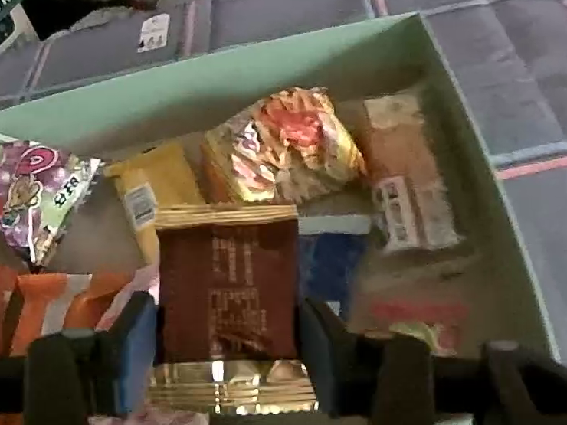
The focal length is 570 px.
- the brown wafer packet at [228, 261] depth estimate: 5.8 in
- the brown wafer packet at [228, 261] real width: 1.4 in
